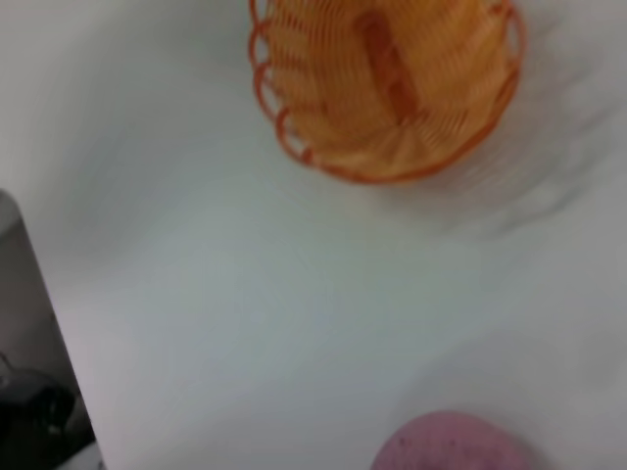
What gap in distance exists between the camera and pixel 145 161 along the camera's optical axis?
397 mm

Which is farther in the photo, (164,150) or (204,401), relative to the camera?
(164,150)

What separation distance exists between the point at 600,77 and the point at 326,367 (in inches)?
8.04

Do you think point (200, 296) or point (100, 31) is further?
point (100, 31)

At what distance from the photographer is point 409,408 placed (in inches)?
11.15

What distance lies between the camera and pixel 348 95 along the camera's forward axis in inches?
13.77

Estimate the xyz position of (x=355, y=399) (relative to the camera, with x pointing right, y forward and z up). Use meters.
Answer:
(0.017, 0.294, -0.081)

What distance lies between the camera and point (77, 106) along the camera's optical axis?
1.443 ft

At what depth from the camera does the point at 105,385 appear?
0.349 m

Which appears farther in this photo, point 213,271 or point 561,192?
point 213,271

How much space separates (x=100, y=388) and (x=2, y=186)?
18.6cm

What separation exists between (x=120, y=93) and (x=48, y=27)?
0.116 m

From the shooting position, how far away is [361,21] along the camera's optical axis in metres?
0.361

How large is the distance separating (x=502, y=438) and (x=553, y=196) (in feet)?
0.390

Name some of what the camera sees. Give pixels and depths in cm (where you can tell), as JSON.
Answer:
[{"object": "peach", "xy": [451, 446], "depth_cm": 25.6}, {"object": "dark drop-off", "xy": [29, 393]}, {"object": "basket", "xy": [392, 82], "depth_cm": 34.4}]

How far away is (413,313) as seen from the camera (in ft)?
0.978

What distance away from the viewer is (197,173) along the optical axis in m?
0.378

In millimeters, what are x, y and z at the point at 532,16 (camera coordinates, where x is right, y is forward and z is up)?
(118, 333, 123)
